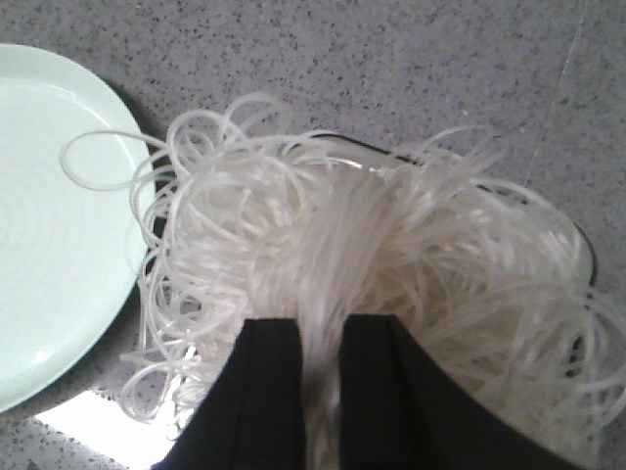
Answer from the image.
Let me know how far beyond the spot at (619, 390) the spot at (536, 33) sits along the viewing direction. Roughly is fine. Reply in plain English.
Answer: By about 6 centimetres.
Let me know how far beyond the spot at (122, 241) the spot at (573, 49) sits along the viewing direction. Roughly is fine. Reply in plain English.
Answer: By about 4 centimetres.
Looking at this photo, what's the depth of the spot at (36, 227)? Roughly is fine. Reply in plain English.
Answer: Approximately 23 centimetres.
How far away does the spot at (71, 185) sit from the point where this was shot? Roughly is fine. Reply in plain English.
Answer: That's 24 centimetres.
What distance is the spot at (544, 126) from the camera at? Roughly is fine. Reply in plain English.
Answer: That's 26 centimetres.
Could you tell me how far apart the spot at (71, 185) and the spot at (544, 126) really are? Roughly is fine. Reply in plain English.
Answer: About 24 centimetres, straight-line.
